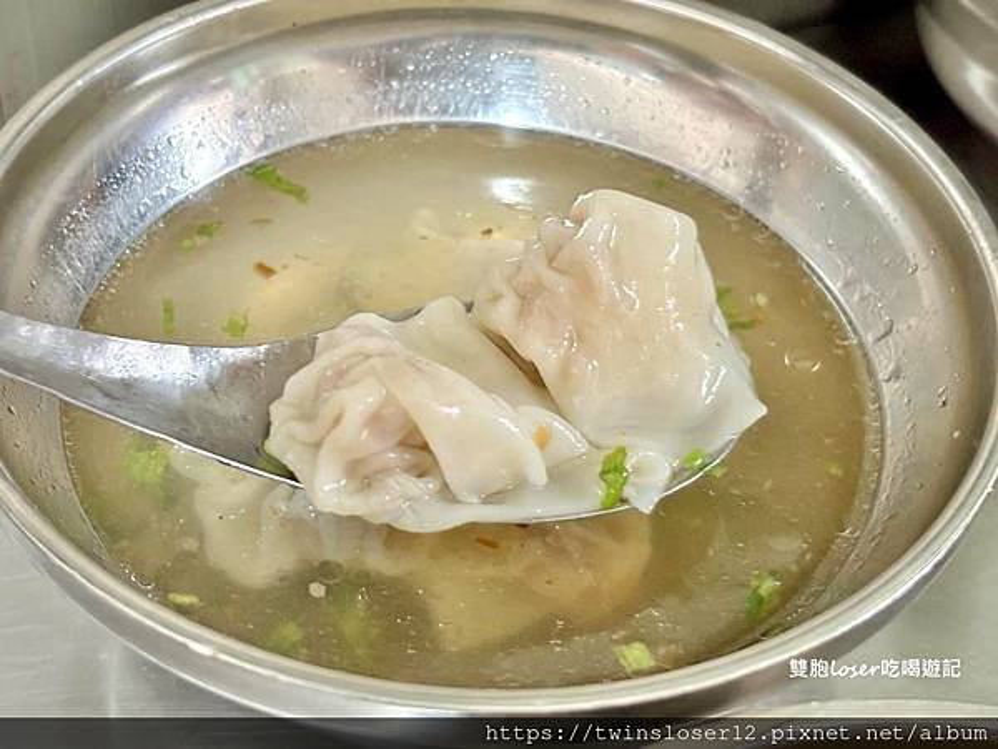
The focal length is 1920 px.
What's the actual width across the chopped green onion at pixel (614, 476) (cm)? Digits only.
0.5
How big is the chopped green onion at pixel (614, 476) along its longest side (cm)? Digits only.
1.0
